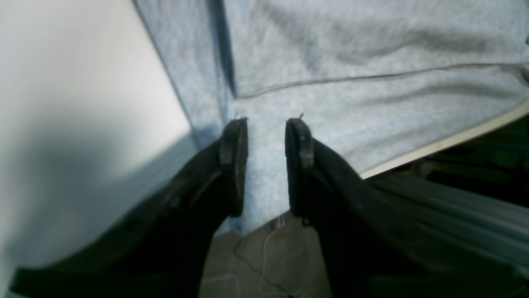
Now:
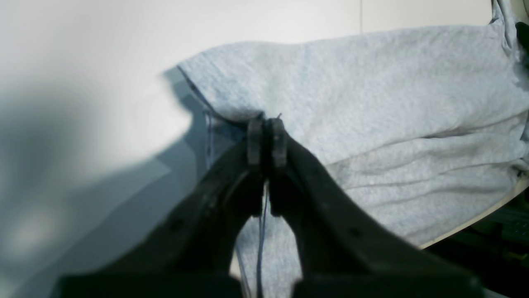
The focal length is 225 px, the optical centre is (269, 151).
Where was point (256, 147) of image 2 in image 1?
on the gripper
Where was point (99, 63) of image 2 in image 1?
out of view
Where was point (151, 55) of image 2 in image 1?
out of view
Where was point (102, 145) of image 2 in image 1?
[55, 24]
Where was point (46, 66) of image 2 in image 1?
out of view
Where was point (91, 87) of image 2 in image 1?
out of view
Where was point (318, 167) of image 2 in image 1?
on the gripper
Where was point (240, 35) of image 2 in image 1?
out of view
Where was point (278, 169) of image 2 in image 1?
on the gripper
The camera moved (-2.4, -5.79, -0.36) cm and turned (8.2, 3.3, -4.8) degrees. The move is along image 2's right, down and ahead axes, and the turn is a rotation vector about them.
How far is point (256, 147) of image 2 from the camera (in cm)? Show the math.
Match in image 1: it moves with the camera, so can't triangulate
Estimated depth ≈ 9.1 cm
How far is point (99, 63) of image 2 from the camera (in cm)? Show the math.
Match in image 1: out of view, so can't triangulate
Estimated depth ≈ 12.2 cm
